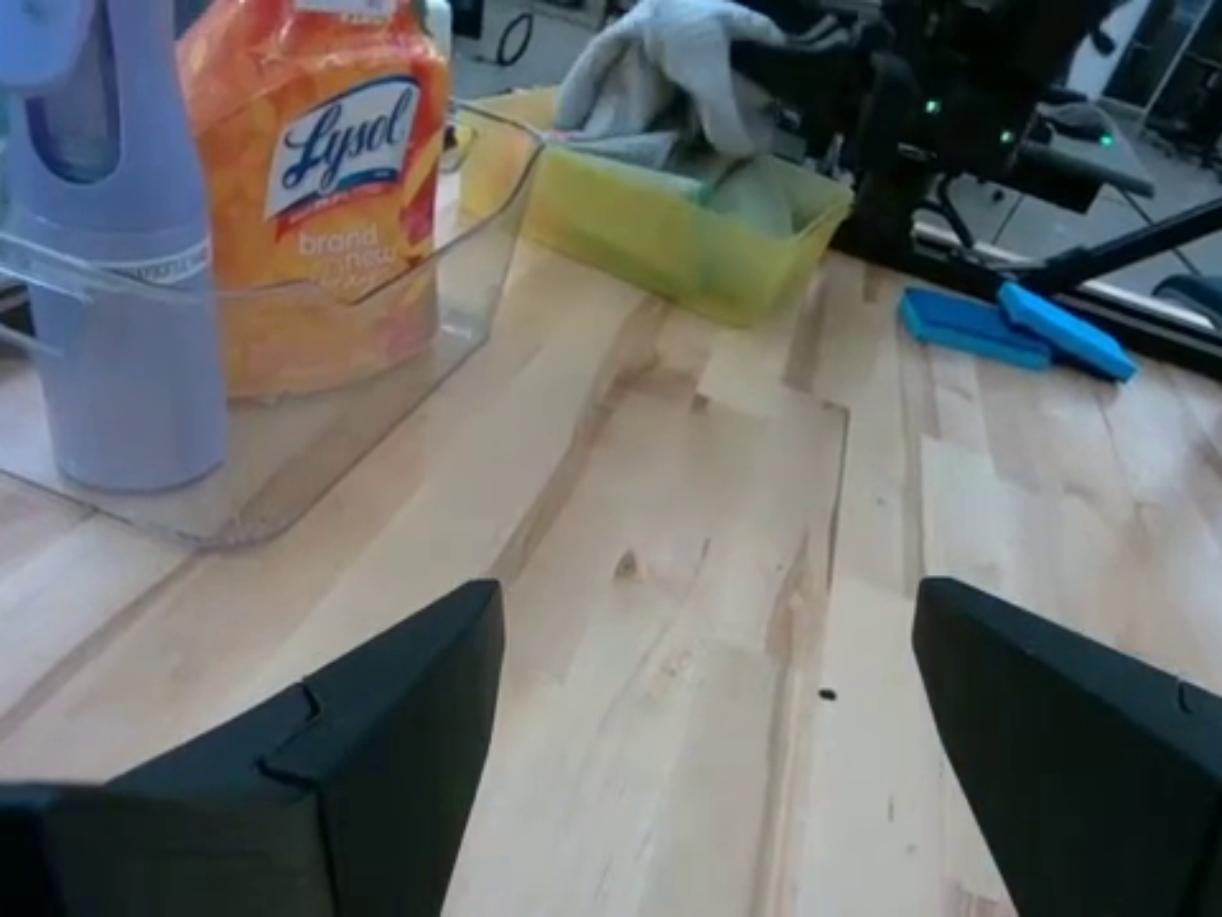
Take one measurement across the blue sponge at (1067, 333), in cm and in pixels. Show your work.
Physical size ≈ 11.6 cm
Edges: (998, 292), (1134, 372)
Apparent size = √((1134 - 998)² + (372 - 292)²) = 158 px
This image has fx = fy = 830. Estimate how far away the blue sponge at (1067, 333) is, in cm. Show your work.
Depth = focal length × physical size / apparent size = 830 × 11.6 / 158 = 60.9 cm
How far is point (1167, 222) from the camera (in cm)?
65.2
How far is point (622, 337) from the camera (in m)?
0.49
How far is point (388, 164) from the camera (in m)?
0.33
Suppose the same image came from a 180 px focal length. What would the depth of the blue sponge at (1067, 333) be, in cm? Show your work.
Depth = focal length × physical size / apparent size = 180 × 11.6 / 158 = 13.2 cm
